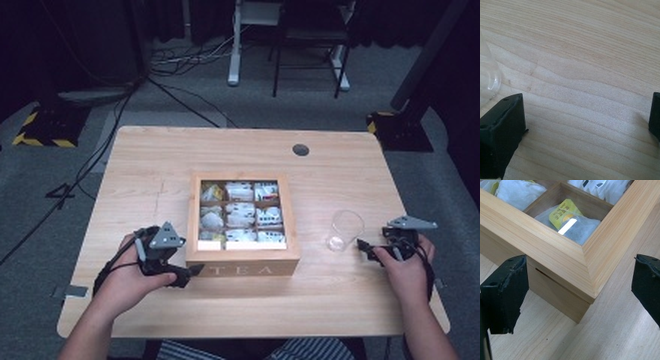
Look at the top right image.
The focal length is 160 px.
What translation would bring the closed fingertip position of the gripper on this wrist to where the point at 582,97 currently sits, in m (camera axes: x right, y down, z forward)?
(-0.002, -0.001, 0.003)

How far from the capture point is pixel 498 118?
0.210 feet

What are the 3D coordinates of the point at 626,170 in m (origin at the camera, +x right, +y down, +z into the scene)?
(0.033, 0.046, 0.093)

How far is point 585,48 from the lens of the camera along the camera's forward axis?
13.7 centimetres

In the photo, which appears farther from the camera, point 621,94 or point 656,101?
point 621,94

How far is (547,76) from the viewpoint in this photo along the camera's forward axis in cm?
12.5

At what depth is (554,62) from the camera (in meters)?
0.13

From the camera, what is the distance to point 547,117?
109mm

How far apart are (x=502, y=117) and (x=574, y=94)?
59 millimetres

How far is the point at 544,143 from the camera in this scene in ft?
0.33

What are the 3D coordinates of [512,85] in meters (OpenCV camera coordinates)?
(-0.042, -0.004, 0.121)

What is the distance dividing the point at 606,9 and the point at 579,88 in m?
0.09

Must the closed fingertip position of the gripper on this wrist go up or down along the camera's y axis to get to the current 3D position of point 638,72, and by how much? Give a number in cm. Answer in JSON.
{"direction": "up", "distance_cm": 2.0}

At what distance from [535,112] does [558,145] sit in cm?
2.7

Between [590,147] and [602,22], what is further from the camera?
[602,22]

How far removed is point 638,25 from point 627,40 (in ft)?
0.07

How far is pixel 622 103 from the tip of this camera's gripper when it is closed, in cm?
2.6

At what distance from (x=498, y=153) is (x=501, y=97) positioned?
6.1 cm

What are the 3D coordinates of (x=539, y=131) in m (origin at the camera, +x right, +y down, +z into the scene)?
(-0.019, 0.027, 0.104)

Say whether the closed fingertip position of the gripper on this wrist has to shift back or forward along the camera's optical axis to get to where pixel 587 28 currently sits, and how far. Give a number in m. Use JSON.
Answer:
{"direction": "forward", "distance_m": 0.036}

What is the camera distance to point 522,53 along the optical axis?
5.33 inches

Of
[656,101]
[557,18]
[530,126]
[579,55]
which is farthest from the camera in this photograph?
[557,18]

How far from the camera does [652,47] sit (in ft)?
0.45

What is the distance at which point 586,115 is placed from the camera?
10.9 centimetres

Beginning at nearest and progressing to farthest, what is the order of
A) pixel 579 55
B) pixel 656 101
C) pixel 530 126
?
pixel 656 101
pixel 530 126
pixel 579 55

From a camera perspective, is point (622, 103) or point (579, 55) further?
point (579, 55)

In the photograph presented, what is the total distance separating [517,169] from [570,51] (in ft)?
0.31
